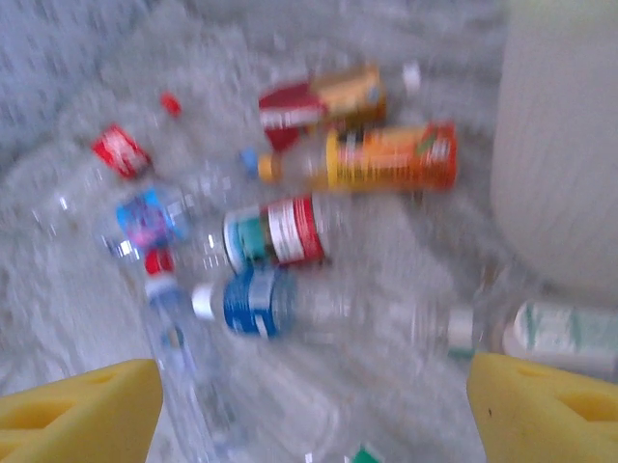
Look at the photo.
Prompt: How far away from the viewer does point column 225, row 122 sit? No need to be exact.
Response: 52 centimetres

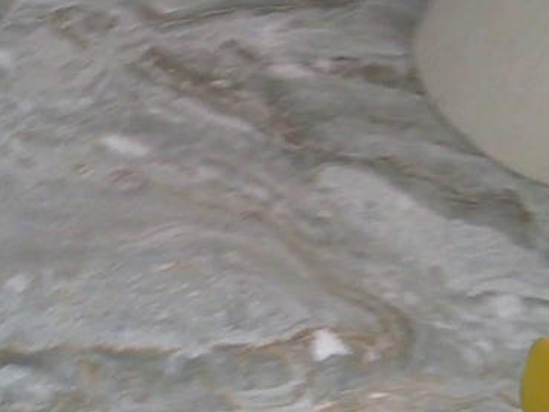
Prompt: How far away from the viewer does point column 266, row 400 sit? No need to be exact.
Response: 32 centimetres

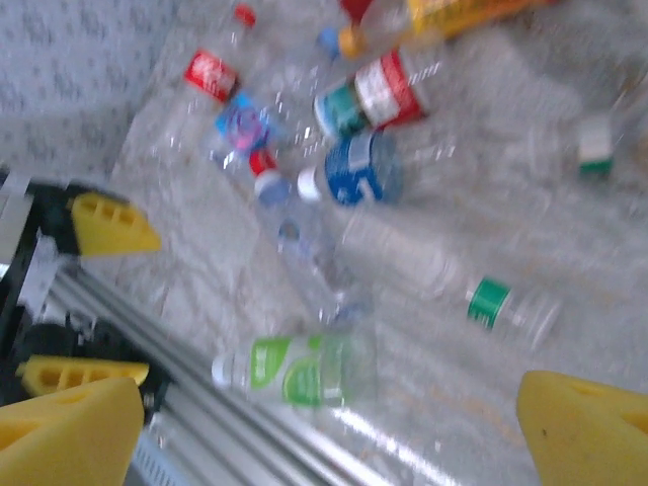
Prompt: How far away from the viewer does point column 478, row 405 sit? No need to be exact.
Response: 29 centimetres

